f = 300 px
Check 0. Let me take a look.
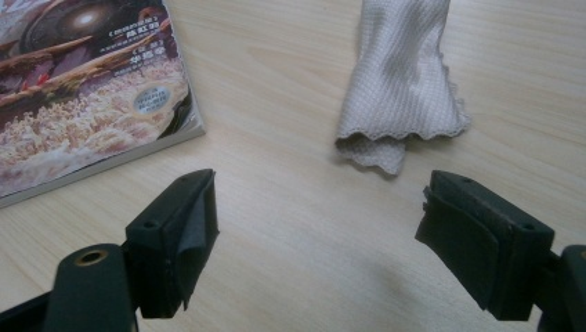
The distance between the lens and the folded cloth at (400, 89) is eighteen centimetres.
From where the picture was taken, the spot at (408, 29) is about twenty centimetres away.
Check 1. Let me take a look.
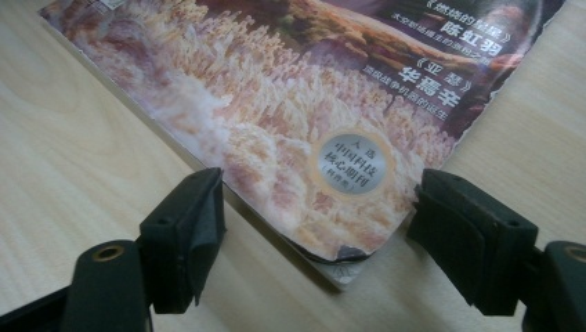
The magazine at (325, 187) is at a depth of twelve centimetres.
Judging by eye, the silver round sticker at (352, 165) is twelve centimetres from the camera.
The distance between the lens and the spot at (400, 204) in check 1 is eleven centimetres.
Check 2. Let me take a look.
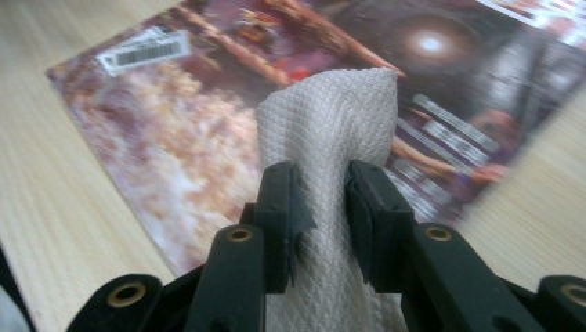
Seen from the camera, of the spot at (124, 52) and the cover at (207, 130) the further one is the spot at (124, 52).
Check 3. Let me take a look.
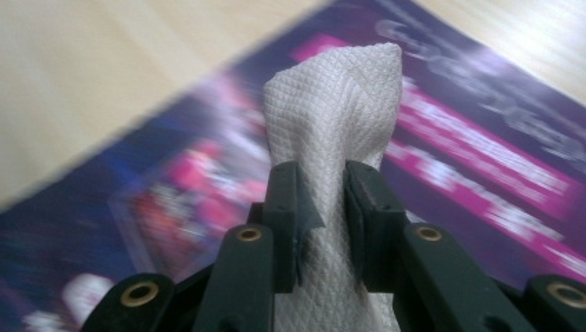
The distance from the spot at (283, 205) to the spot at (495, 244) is nine centimetres.
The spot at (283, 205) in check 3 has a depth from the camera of seven centimetres.
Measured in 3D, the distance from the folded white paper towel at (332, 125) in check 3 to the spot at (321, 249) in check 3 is four centimetres.
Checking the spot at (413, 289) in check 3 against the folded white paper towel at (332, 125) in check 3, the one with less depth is the spot at (413, 289) in check 3.
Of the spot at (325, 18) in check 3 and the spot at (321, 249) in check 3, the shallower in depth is the spot at (321, 249) in check 3.
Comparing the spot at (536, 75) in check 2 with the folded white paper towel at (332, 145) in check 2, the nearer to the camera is the folded white paper towel at (332, 145) in check 2.
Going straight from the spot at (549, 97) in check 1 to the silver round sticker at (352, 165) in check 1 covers eleven centimetres.
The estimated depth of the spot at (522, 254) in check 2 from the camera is eleven centimetres.
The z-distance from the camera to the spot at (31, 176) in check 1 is fifteen centimetres.
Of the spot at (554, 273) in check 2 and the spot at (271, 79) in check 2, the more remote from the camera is the spot at (271, 79) in check 2.
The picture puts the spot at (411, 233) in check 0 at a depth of fourteen centimetres.
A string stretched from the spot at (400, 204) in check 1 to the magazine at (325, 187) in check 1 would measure three centimetres.
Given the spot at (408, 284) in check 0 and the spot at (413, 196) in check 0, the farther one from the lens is the spot at (413, 196) in check 0.
